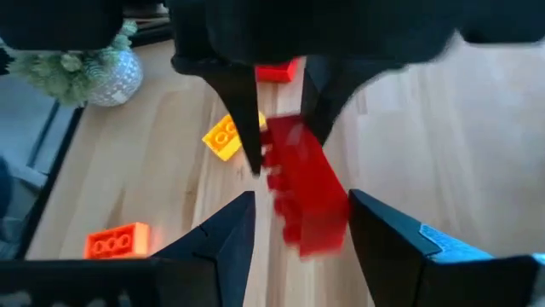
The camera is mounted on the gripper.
Suppose the red block at column 311, row 197 and the small yellow block at column 222, row 140 switched positions. On which side of the small yellow block at column 222, row 140 would the red block at column 311, row 197 then be, right or left?
left
Which of the small yellow block at column 222, row 140 or the red block at column 311, row 197 leaves more empty space between itself and the bottom of the image?
the small yellow block
If someone denied that the red block at column 311, row 197 is nearer the camera than the small yellow block at column 222, row 140, would they be right or wrong?
wrong
